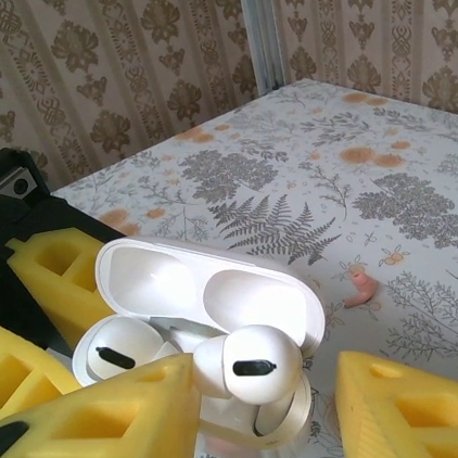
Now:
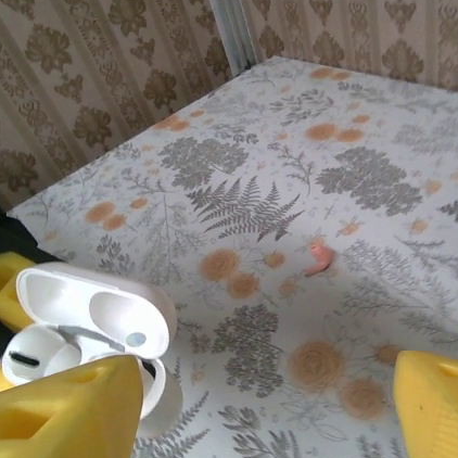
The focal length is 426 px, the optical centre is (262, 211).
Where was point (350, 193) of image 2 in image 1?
[392, 220]
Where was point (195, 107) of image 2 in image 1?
[221, 122]
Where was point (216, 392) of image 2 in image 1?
hidden
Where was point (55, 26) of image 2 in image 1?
[86, 25]
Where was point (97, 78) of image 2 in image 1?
[121, 82]
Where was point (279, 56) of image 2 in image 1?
[310, 79]
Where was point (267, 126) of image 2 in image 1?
[298, 145]
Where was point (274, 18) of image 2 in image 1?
[308, 40]
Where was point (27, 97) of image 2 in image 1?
[47, 93]
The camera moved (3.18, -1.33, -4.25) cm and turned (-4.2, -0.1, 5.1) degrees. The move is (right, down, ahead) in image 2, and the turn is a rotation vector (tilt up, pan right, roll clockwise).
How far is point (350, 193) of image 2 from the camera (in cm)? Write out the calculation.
In image 1: (392, 220)
Lens distortion: small
Without the rotation = (392, 220) rotated by (4.2, 0.1, -5.1) degrees = (392, 177)
Disparity in x = 392 - 350 = 42 px
Pixels from centre = 392 - 262 = 130 px
Depth = (focal length * move right - pixels from centre * move ahead) / disparity = (426 * 3.18 - 130 * (-4.25)) / 42 = (1354.68 - (-552.5)) / 42 = 1907.18 / 42 = 45.4 cm
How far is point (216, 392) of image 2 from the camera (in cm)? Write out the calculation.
In image 1: hidden, so can't triangulate
Depth ≈ 31.8 cm
